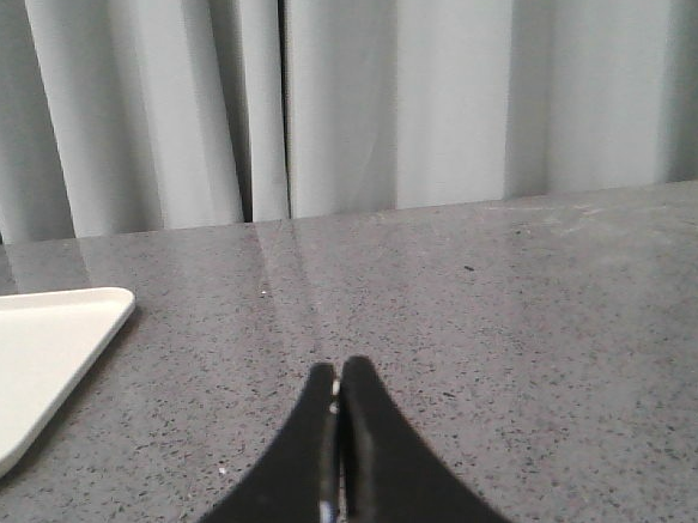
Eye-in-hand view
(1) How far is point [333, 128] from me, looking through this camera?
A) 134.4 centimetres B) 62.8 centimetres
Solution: B
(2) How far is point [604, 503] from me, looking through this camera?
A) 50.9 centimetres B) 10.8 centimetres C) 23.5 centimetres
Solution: C
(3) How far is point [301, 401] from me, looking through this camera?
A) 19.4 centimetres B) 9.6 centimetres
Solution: B
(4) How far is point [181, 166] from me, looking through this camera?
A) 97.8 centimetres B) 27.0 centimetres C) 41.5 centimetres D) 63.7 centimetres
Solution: D
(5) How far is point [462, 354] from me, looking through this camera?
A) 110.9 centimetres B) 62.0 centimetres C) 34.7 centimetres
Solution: C
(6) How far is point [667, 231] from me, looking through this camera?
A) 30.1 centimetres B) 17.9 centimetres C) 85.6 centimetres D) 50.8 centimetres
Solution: D
